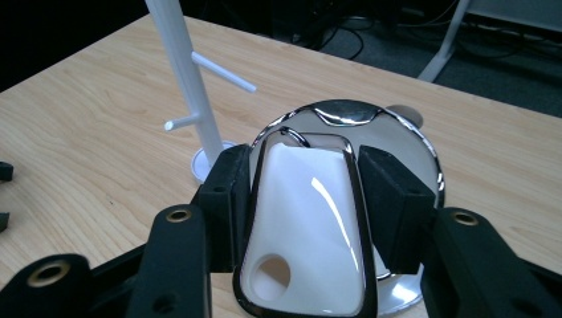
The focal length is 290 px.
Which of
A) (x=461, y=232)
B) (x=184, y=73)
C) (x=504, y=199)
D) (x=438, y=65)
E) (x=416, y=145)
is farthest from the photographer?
(x=438, y=65)

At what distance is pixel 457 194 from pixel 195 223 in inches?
11.13

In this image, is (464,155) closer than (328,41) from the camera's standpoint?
Yes

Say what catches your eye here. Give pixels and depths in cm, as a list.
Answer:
- dish (398,139): 20.0 cm
- flat white chrome-rimmed handle (305,219): 9.2 cm
- stand (188,73): 21.8 cm

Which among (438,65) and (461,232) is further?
(438,65)

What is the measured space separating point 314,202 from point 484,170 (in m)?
0.276

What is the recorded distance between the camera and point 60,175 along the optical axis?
13.14 inches

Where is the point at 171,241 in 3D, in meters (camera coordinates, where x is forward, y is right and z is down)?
(0.060, -0.023, 0.017)

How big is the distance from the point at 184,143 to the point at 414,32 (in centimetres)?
175.7

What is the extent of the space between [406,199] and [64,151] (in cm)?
41.7

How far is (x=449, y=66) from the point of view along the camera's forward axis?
1459 mm

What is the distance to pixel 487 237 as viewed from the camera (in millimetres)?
61

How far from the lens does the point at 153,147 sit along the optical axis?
1.143 feet

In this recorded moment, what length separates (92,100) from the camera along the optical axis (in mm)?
422

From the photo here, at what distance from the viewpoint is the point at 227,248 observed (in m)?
0.076

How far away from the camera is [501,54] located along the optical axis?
4.892 ft

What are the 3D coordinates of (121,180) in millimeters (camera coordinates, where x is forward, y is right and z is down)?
(320, -177, 25)

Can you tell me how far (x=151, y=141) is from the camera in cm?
35.6
